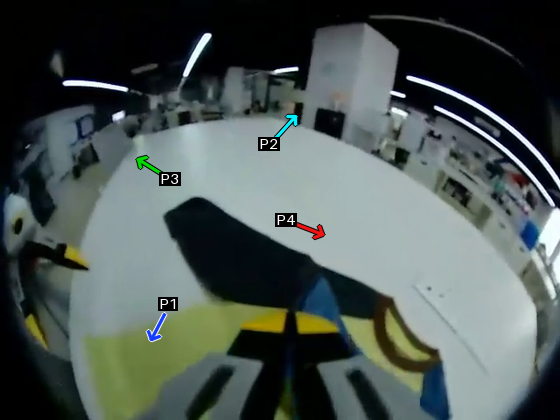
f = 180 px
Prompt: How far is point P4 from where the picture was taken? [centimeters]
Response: The depth is 33.2 centimeters.

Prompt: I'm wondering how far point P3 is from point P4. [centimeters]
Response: Around 79.9 centimeters.

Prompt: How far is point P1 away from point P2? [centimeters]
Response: About 365.2 centimeters, straight-line.

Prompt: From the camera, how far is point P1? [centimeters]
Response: It's roughly 14.5 centimeters from the lens.

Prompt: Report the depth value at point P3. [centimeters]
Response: Point P3 sits about 56.1 centimeters away.

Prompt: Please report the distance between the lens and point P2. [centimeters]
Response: Estimated at 302.2 centimeters.

